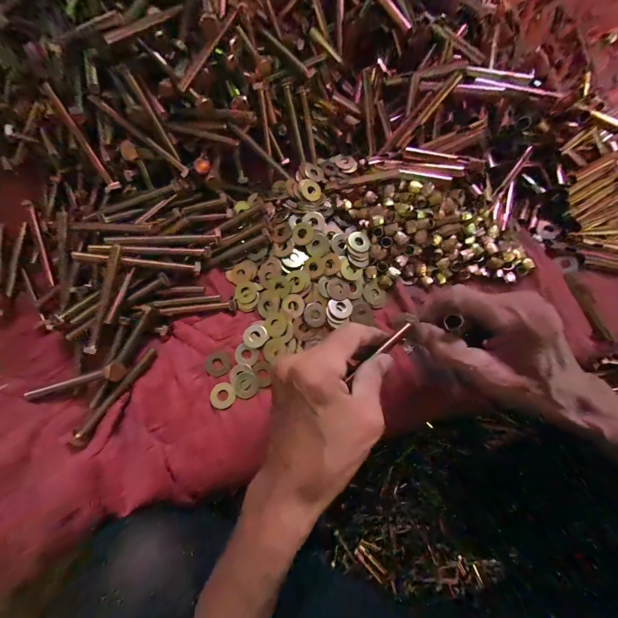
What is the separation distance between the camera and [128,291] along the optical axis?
26.7 centimetres

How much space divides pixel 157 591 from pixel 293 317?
27.0cm

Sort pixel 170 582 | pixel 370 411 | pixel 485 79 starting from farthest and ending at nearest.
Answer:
pixel 485 79
pixel 170 582
pixel 370 411

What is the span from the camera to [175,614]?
0.239 metres

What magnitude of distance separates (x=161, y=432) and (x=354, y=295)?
238 mm

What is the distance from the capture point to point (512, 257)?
30.1 cm

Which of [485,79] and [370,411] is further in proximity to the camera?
[485,79]

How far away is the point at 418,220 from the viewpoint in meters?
0.292

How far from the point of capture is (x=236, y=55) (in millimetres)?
271

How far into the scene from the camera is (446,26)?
0.983 ft

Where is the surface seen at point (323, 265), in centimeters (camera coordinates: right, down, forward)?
(1.6, -4.6, 29.3)

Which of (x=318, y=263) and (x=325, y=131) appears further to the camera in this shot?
(x=325, y=131)

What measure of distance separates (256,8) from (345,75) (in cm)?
11.5

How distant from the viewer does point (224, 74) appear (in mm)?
278

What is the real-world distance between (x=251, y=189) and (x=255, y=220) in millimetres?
54

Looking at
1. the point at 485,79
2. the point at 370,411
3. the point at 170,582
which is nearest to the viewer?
the point at 370,411

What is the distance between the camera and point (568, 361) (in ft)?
0.609

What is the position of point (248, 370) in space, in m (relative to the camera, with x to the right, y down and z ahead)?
(-0.061, 0.062, 0.276)

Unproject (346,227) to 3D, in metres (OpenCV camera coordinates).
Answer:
(0.043, -0.094, 0.316)

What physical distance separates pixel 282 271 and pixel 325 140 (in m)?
0.182

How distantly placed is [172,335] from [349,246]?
0.209 meters

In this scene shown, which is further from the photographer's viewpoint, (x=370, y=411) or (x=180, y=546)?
(x=180, y=546)

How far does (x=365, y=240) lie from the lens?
0.298 m
